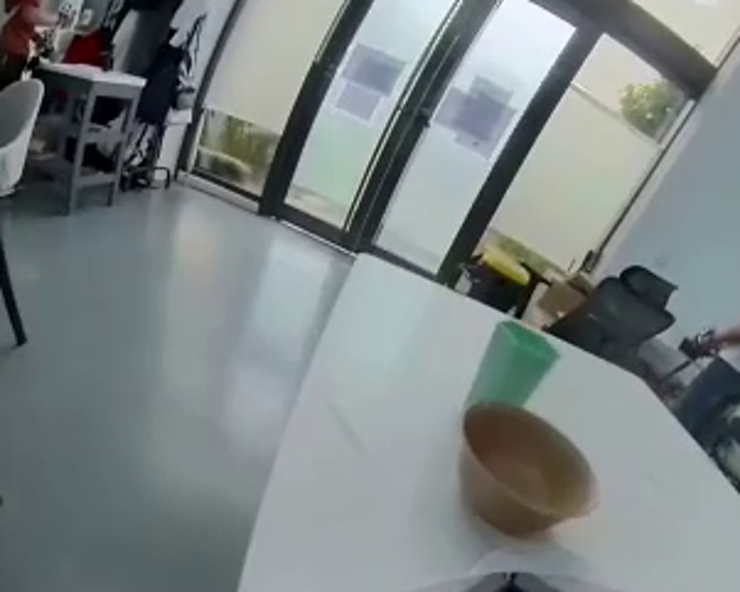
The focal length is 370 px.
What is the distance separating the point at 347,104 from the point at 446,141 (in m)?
0.80

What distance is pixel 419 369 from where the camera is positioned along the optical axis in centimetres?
39.7

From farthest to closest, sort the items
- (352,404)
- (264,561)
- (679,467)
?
(679,467)
(352,404)
(264,561)

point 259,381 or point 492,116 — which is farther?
point 492,116

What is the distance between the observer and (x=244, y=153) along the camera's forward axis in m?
3.26

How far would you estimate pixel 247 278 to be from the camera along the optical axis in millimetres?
2213

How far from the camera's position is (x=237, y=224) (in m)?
2.91

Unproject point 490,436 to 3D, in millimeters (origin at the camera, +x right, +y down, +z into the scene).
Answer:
(91, 109, 267)

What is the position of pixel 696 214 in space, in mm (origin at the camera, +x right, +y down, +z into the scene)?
(2260, -757, 2057)

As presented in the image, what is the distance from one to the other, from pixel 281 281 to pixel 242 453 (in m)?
1.32

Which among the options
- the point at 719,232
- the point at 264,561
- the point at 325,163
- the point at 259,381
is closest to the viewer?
the point at 264,561

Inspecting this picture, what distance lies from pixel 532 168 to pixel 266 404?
7.995ft

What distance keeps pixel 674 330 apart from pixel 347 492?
3.12 m

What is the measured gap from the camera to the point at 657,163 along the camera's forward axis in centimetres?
229.3

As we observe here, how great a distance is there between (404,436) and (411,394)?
0.07 metres

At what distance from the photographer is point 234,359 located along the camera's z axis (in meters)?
1.57

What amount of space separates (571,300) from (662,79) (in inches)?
76.38

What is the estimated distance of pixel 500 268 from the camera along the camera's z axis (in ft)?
8.31

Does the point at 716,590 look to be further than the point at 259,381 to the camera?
No

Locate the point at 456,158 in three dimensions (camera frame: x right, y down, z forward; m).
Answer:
(0.593, -1.057, 2.804)

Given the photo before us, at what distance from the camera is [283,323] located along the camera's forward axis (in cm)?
194.7

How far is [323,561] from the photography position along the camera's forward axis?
17.4cm

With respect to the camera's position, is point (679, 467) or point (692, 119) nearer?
point (679, 467)
